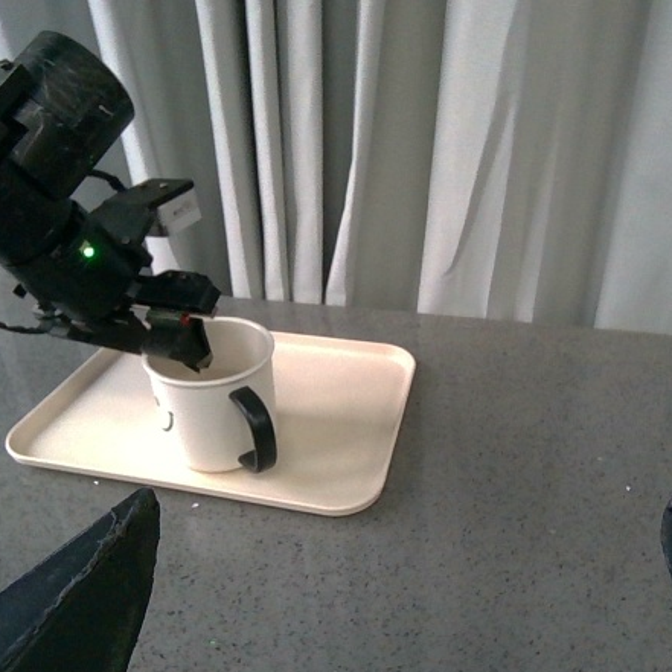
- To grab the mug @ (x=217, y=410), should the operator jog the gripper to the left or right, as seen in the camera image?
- Left
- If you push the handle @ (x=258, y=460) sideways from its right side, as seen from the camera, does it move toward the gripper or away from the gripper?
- Away from the gripper
